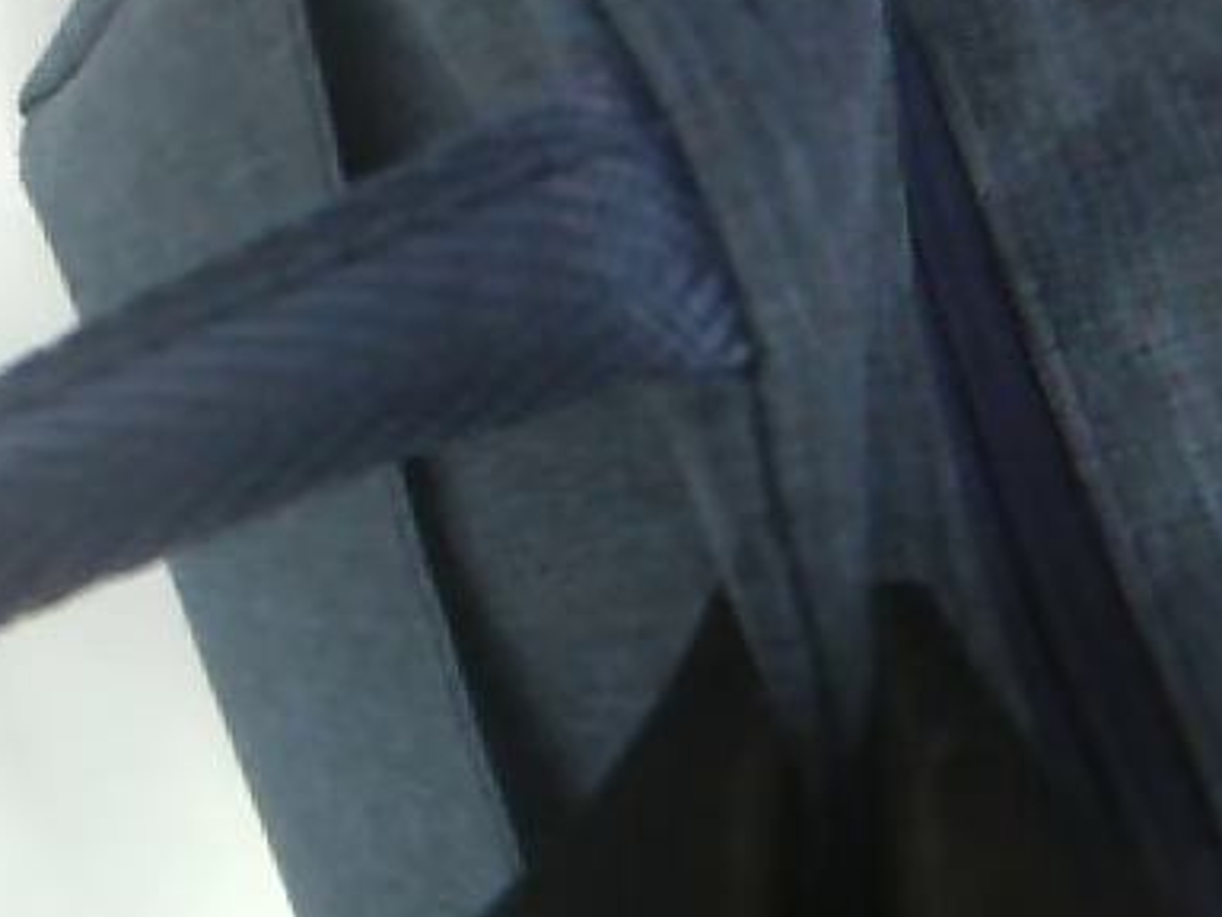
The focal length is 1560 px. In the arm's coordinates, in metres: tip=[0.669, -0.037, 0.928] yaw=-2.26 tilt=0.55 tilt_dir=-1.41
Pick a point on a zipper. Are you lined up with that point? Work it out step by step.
Zipper: at (972, 370)
Spot straight below the gripper: (470, 502)
Offset right in the image ≈ 0.002 m
Offset up in the image ≈ 0.025 m
Image right, in the arm's axes = (cos(yaw), sin(yaw)) = (cos(-2.26), sin(-2.26)) = (-0.636, -0.772)
Image up, in the arm's axes = (-sin(yaw), cos(yaw)) = (0.772, -0.636)
Move = offset right * image right + offset up * image up = 0.002 * (-0.636, -0.772) + 0.025 * (0.772, -0.636) = (0.018, -0.017) m
New position = tip + move = (0.669, -0.037) + (0.018, -0.017) = (0.687, -0.054) m
Distance to move = sqrt(0.018^2 + (-0.017)^2) = 0.025 m
Lined up (within 0.02 m)? 0.025 >= 0.02, so no
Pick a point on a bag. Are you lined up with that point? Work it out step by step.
Bag: at (1210, 208)
Spot straight below the gripper: (470, 502)
Offset right in the image ≈ 0.018 m
Offset up in the image ≈ 0.037 m
Image right, in the arm's axes = (cos(yaw), sin(yaw)) = (cos(-2.26), sin(-2.26)) = (-0.636, -0.772)
Image up, in the arm's axes = (-sin(yaw), cos(yaw)) = (0.772, -0.636)
Move = offset right * image right + offset up * image up = 0.018 * (-0.636, -0.772) + 0.037 * (0.772, -0.636) = (0.017, -0.037) m
New position = tip + move = (0.669, -0.037) + (0.017, -0.037) = (0.686, -0.074) m
Distance to move = sqrt(0.017^2 + (-0.037)^2) = 0.041 m
Lined up (within 0.02 m)? 0.041 >= 0.02, so no
